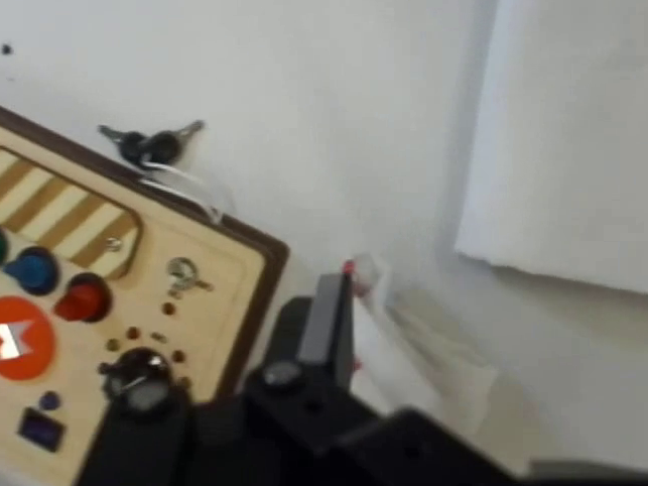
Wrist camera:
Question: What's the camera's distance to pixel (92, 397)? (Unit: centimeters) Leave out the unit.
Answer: 35.4

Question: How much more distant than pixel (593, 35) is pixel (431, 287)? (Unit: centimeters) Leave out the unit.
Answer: 4.9

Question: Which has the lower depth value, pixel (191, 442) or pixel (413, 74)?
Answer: pixel (191, 442)

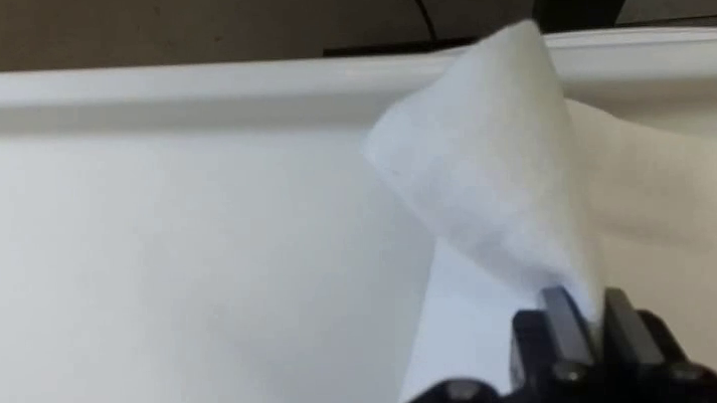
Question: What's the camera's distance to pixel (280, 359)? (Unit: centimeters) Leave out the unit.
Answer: 27.3

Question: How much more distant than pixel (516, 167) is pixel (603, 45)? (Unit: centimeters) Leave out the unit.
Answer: 7.6

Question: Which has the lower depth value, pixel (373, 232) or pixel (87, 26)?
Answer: pixel (373, 232)

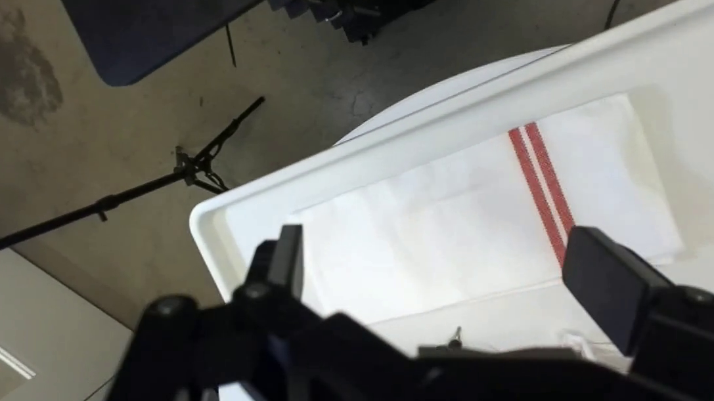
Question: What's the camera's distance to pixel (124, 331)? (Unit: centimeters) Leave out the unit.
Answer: 178.3

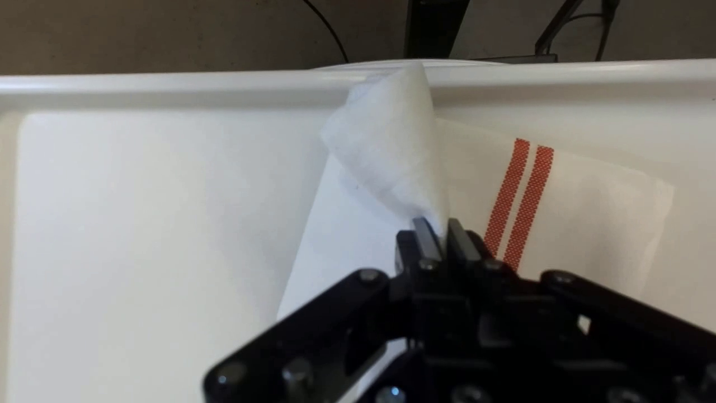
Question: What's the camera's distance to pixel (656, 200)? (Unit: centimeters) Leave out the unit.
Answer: 25.3

